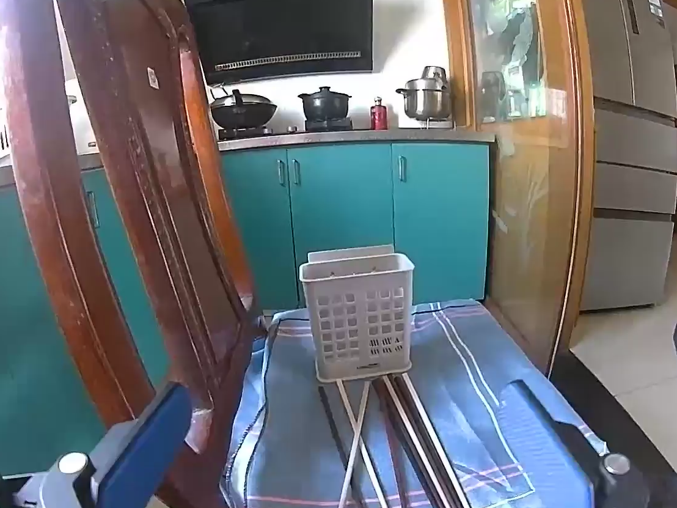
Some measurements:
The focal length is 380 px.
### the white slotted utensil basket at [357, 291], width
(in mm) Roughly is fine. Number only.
133

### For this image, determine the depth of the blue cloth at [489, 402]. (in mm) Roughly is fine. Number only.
422

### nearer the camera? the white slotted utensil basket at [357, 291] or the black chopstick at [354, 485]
black chopstick

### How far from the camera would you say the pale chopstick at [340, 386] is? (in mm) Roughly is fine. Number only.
499

